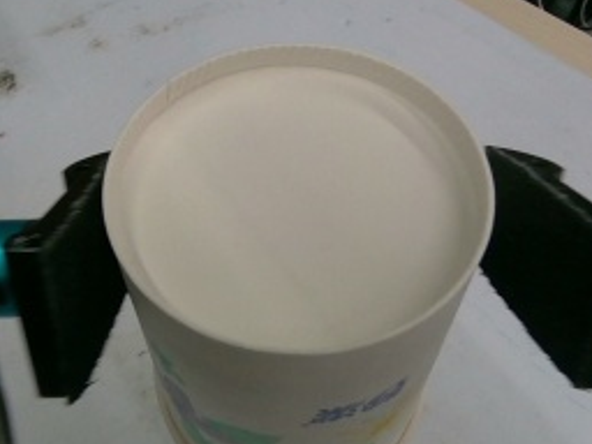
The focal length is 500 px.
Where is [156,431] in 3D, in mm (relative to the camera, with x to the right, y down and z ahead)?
(-63, 94, 224)

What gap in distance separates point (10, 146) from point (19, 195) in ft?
0.143

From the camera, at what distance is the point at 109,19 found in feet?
1.288

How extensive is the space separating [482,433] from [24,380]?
212 millimetres

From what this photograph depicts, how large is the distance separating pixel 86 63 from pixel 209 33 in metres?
0.095

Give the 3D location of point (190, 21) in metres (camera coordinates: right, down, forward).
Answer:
(-0.084, -0.160, 0.392)

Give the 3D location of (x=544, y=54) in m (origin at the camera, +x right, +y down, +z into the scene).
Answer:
(0.183, -0.124, 0.377)

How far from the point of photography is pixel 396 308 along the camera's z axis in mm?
76

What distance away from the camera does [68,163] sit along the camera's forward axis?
0.308 m

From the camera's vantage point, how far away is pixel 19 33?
1.247ft

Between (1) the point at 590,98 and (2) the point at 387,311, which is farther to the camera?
(1) the point at 590,98

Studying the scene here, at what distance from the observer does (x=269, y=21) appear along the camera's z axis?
1.293ft

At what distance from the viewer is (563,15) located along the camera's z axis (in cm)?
143.6

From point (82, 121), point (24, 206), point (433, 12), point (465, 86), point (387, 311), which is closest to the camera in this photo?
point (387, 311)

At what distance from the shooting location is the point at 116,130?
325 millimetres

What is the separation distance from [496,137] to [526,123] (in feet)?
0.085

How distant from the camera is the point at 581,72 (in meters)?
0.366

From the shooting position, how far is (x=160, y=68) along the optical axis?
36.1 cm

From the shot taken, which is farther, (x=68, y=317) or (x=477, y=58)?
(x=477, y=58)

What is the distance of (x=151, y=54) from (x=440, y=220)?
34.0 centimetres

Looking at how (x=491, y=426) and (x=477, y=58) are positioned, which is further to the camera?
(x=477, y=58)

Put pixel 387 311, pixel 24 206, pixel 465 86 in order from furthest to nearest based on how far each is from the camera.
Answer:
pixel 465 86 > pixel 24 206 > pixel 387 311

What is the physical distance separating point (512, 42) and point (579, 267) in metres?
0.355
